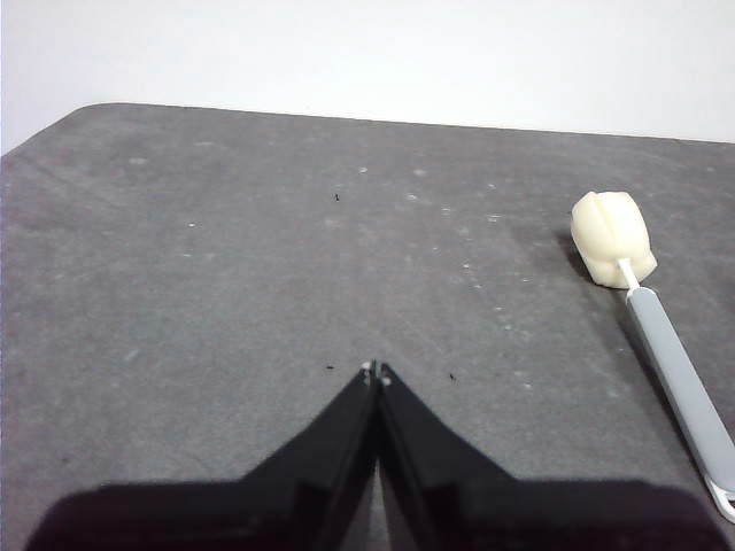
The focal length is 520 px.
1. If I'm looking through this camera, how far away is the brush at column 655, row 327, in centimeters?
Roughly 33.3 centimeters.
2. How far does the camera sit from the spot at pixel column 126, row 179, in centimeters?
Around 50.9 centimeters.
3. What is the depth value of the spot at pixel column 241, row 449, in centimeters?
It's 25.5 centimeters away.
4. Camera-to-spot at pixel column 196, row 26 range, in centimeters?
Around 67.1 centimeters.
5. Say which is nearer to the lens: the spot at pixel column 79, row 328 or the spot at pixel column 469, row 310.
I'd say the spot at pixel column 79, row 328.
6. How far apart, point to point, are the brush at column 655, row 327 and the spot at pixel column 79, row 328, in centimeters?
Approximately 35.8 centimeters.
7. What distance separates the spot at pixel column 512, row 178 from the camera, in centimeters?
Somewhere near 60.2 centimeters.
